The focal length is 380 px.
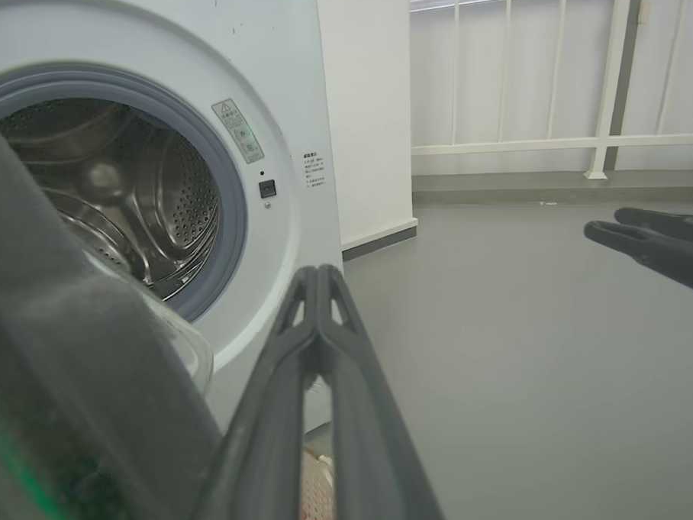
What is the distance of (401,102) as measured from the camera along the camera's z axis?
1.256 m

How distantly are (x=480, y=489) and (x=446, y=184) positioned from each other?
57.85 inches

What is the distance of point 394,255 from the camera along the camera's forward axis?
136.3 centimetres

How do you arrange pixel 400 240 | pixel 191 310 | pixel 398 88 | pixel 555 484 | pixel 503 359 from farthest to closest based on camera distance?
pixel 400 240 → pixel 398 88 → pixel 503 359 → pixel 555 484 → pixel 191 310

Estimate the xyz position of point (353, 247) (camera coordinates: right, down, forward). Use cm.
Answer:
(2.2, -4.6, 134.8)

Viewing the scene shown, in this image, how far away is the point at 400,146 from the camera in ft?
4.314

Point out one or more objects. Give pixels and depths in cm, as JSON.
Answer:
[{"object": "white railing", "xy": [610, 84], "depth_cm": 147.4}]

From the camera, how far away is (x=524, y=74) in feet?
5.282

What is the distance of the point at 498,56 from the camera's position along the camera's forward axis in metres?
1.608

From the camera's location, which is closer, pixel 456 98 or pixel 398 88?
pixel 398 88

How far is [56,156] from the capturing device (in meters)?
0.652

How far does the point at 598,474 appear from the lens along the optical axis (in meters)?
0.616

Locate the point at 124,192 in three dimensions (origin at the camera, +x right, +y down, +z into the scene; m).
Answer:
(-0.456, -0.137, 0.736)

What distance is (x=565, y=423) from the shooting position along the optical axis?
70.9 cm

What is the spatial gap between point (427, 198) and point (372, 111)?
0.710 metres

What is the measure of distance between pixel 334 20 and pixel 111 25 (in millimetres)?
840

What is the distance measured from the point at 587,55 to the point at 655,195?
0.605 meters

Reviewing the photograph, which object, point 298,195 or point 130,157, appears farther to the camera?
point 130,157
